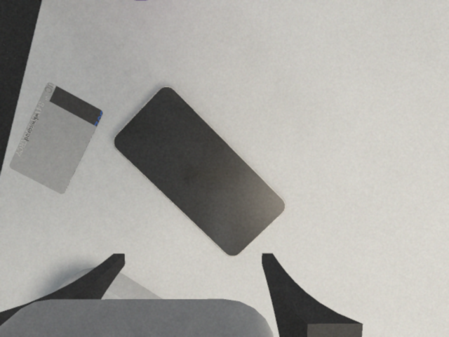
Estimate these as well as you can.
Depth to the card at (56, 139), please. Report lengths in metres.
The card at (56, 139) has a depth from the camera of 0.231 metres.
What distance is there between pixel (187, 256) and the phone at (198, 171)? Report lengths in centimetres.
The real-world distance between pixel (187, 256) and the phone at (198, 171) is approximately 8.4 centimetres.
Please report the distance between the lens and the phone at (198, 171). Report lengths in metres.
From the viewpoint of this photo, the phone at (198, 171) is 0.229 metres away.
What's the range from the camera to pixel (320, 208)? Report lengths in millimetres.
Measured from the camera, pixel (320, 208) is 242 millimetres away.
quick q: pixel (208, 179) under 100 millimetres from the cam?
no
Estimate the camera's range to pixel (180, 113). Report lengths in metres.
The range from the camera to pixel (180, 113) is 0.223 metres.
